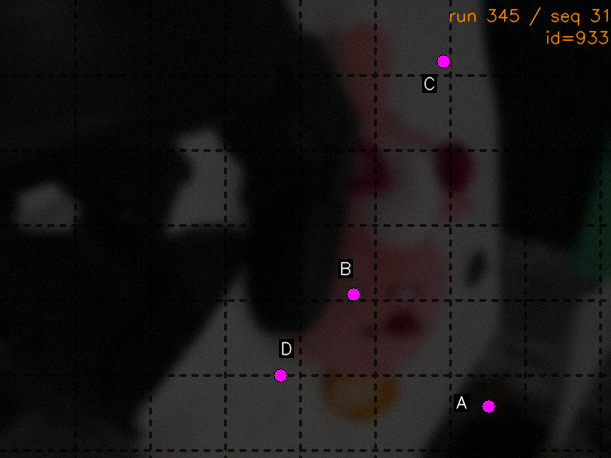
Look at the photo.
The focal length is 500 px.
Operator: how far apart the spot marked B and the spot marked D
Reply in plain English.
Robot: Straight-line distance, the spot marked B to the spot marked D: 5.0 inches.
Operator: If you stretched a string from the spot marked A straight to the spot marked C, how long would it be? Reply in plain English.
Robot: Going straight from the spot marked A to the spot marked C covers 100.7 inches.
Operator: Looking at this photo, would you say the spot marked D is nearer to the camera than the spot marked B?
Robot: No.
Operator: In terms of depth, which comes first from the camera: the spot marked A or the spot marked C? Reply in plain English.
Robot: Checking the spot marked A against the spot marked C, the one with less depth is the spot marked C.
